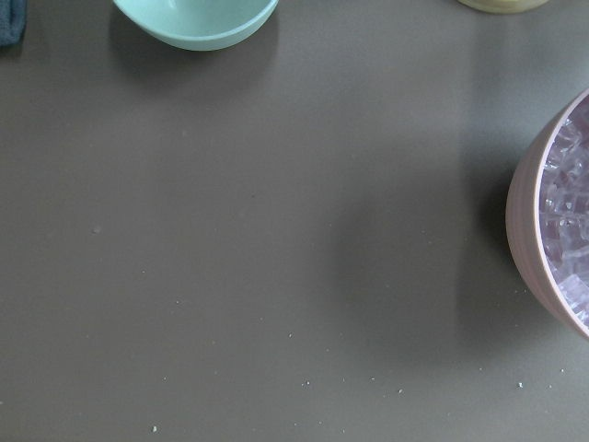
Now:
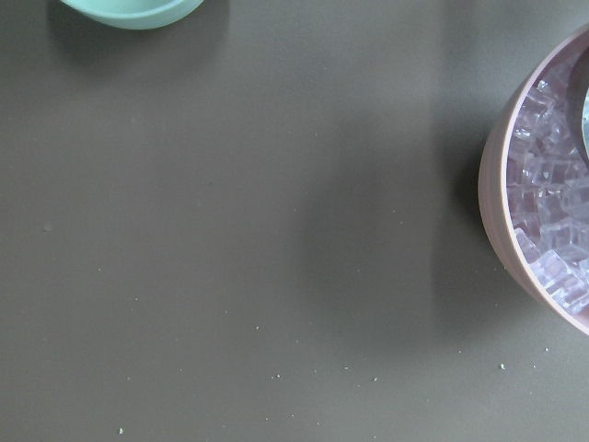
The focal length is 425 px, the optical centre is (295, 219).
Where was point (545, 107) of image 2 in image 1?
[571, 142]
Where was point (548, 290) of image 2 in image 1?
[573, 310]
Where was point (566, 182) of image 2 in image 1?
[586, 213]
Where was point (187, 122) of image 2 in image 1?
[234, 138]
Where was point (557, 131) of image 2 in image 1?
[579, 165]
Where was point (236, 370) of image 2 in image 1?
[267, 375]
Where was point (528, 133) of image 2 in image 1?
[555, 166]
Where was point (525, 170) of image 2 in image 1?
[548, 200]
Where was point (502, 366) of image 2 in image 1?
[520, 384]
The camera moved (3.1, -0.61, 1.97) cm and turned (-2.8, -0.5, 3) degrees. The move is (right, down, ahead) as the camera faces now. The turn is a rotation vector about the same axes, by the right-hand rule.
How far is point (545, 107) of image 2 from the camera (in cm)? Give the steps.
Same point in image 1: (571, 142)
Lens distortion: small
Without the rotation = (571, 142) rotated by (2.8, 0.5, -3) degrees = (574, 105)
Parallax in x = 574 − 545 = 29 px
Pixels from centre = 574 − 295 = 279 px
Depth = (focal length × move right − pixels from centre × move ahead) / parallax = (425 × 3.1 − 279 × 1.97) / 29 = (1317.5 − 549.63) / 29 = 767.87 / 29 = 26.5 cm
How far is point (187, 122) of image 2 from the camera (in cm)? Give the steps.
Same point in image 1: (234, 138)
Lens distortion: small
Without the rotation = (234, 138) rotated by (2.8, 0.5, -3) degrees = (232, 120)
Parallax in x = 232 − 187 = 45 px
Pixels from centre = 232 − 295 = -63 px
Depth = (focal length × move right − pixels from centre × move ahead) / parallax = (425 × 3.1 − (-63) × 1.97) / 45 = (1317.5 − (-124.11)) / 45 = 1441.61 / 45 = 32.0 cm
